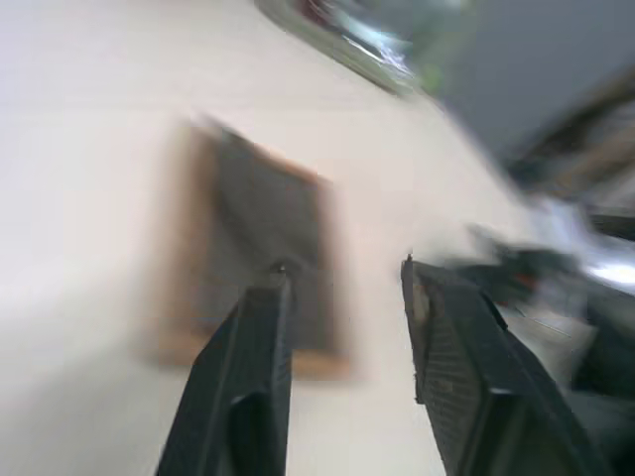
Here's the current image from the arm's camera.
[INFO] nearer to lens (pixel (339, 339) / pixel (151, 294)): pixel (151, 294)
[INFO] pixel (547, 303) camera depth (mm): 318
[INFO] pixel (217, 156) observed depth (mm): 279
